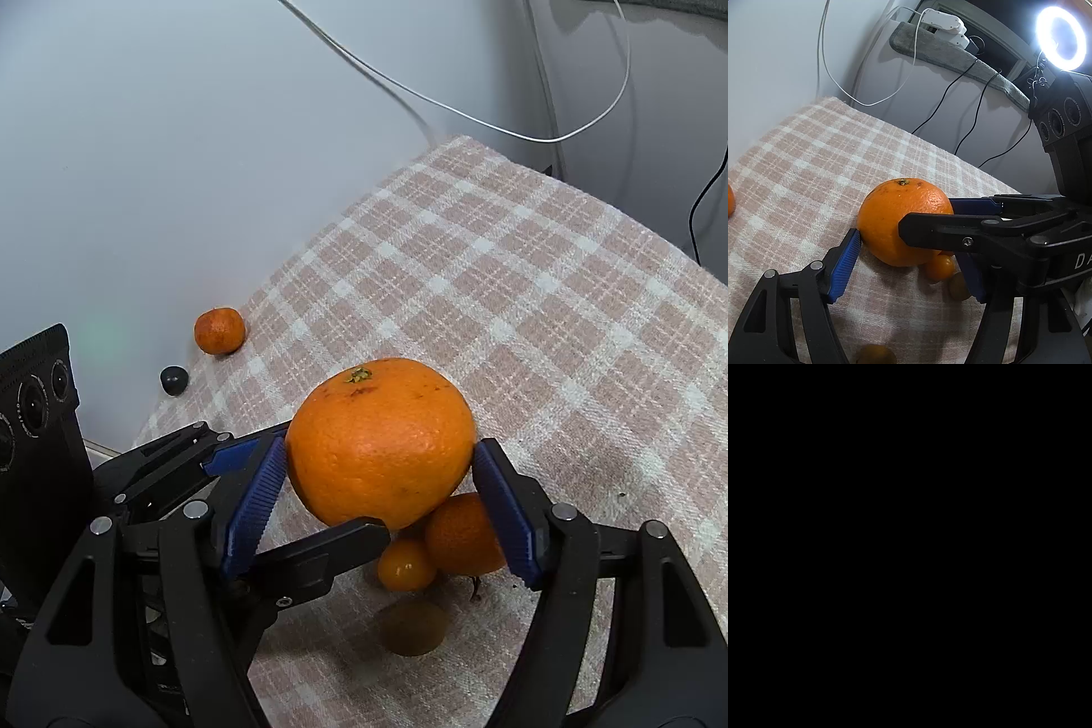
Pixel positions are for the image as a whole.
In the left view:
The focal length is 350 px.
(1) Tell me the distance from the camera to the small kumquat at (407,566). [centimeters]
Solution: around 11.4 centimetres
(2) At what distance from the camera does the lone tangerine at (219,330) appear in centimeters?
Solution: around 22.7 centimetres
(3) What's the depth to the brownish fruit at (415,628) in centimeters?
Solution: around 10.1 centimetres
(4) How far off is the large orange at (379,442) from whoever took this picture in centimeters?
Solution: around 10.2 centimetres
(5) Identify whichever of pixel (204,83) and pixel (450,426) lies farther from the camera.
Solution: pixel (204,83)
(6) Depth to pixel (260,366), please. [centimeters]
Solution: around 22.5 centimetres
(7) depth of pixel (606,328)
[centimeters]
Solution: around 13.3 centimetres
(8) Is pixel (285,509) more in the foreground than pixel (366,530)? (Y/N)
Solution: N
